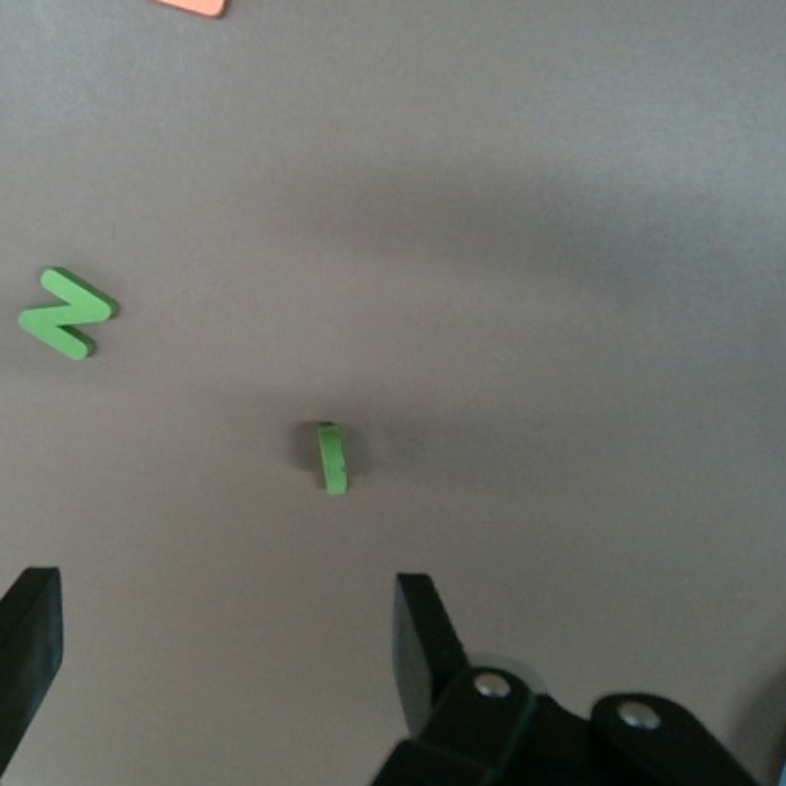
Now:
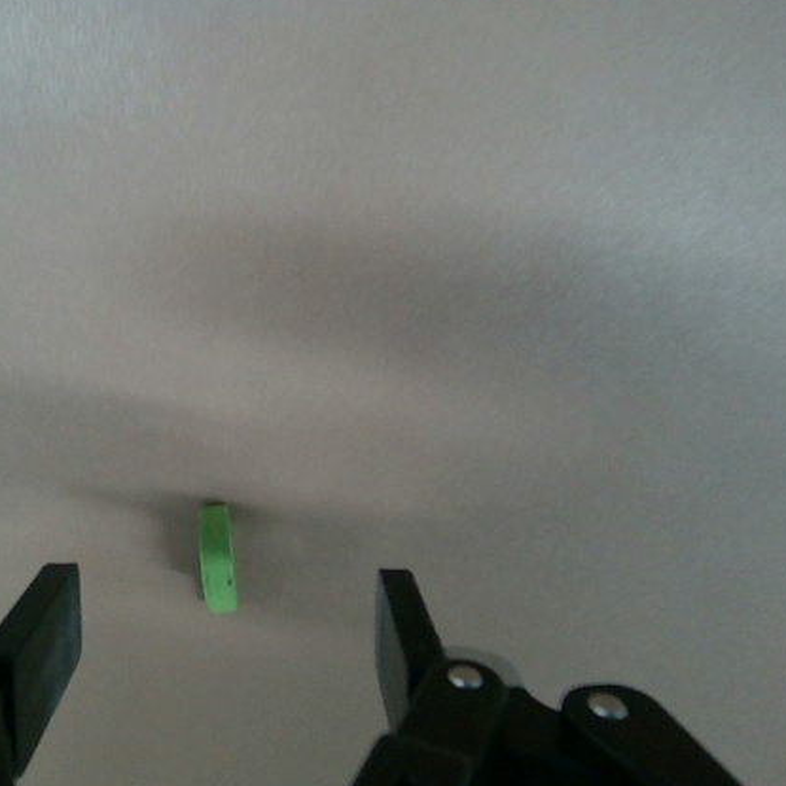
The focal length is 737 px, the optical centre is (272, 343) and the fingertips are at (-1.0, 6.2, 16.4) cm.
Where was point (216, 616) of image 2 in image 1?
[332, 498]
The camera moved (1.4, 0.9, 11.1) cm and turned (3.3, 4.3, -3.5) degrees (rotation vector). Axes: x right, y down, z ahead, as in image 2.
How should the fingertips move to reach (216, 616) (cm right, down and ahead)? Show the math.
Match in image 1: (332, 498)
Lens distortion: small
With the camera's turn undone = (332, 498) rotated by (-3.3, -4.3, 3.5) degrees = (266, 544)
Parallax in y = 544 − 616 = -72 px
Pixels from centre = 544 − 343 = 201 px
Depth = (focal length × move down − pixels from centre × move ahead) ÷ parallax = (737 × 0.9 − 201 × 11.1) ÷ (-72) = (663.3 − 2231.1) ÷ (-72) = -1567.8 ÷ (-72) = 21.8 cm
Right of the camera = (x − centre x) × depth ÷ focal length = (216 − 272) × 21.8 ÷ 737 = -1.7 cm
Down from the camera = (y − centre y) × depth ÷ focal length = (616 − 343) × 21.8 ÷ 737 = 8.1 cm
Offset = (right, down, depth) − fingertips = (-1.7, 8.1, 21.8) − (-1.0, 6.2, 16.4) = (-0.7, 1.9, 5.4) cm
If I closed now, would that point be between the fingertips? no
